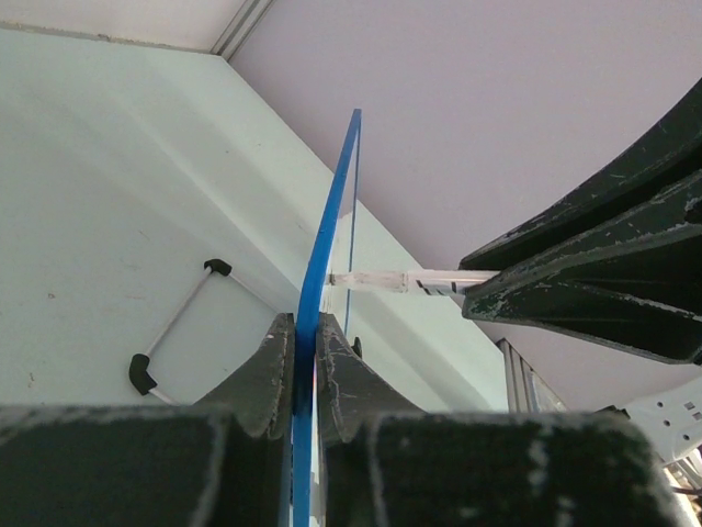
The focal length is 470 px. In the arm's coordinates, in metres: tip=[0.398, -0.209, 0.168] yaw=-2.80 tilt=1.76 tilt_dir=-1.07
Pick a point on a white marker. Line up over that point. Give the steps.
White marker: pixel (418, 282)
Where the gripper would land: (91, 521)
Error right in the image ≈ 0.039 m
Error up in the image ≈ 0.034 m
Image right, in the arm's axes = (cos(yaw), sin(yaw)) = (cos(-2.80), sin(-2.80)) = (-0.942, -0.335)
Image up, in the arm's axes = (-sin(yaw), cos(yaw)) = (0.335, -0.942)
Move = error right × image right + error up × image up = 0.039 × (-0.942, -0.335) + 0.034 × (0.335, -0.942) = (-0.025, -0.045) m
Goal = tip + move = (0.398, -0.209) + (-0.025, -0.045) = (0.373, -0.254) m
Distance to move = √((-0.025)² + (-0.045)²) = 0.051 m
Already lined up (within 0.02 m)? 0.051 ≥ 0.02, so no
